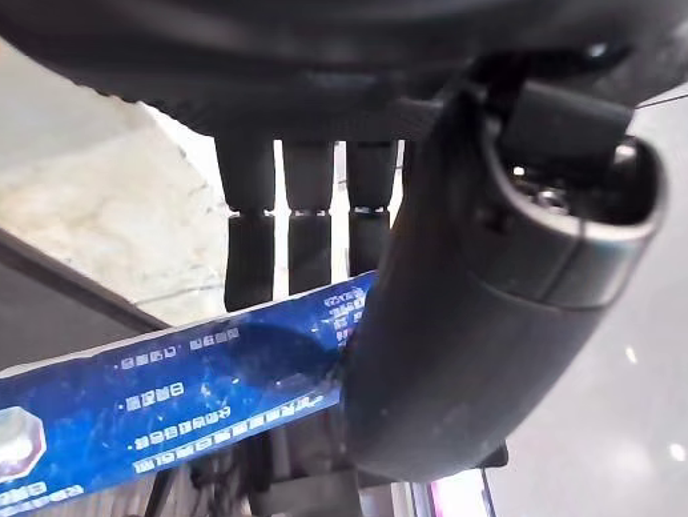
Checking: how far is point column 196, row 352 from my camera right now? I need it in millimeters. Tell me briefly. Maybe 102 mm.
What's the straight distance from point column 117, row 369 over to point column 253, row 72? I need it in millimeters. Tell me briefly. They're about 80 mm apart.
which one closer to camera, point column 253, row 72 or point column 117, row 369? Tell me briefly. Point column 253, row 72, by the look of it.
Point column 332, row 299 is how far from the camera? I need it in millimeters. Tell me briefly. Around 117 mm.
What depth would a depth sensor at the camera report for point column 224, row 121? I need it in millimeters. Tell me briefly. 71 mm.
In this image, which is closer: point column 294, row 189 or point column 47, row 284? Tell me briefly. Pretty sure it's point column 294, row 189.
